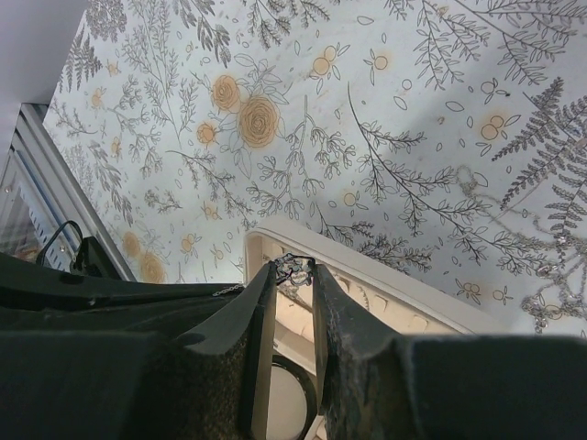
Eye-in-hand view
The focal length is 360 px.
the surface at column 27, row 159 depth estimate (cm): 48.0
the surface at column 65, row 167 distance from viewpoint (cm): 43.8
the surface at column 265, row 79 depth from viewpoint (cm): 26.9
closer to camera (the surface at column 257, row 335 vs the surface at column 545, row 305): surface at column 257, row 335
depth of the surface at column 504, row 244 (cm): 20.4
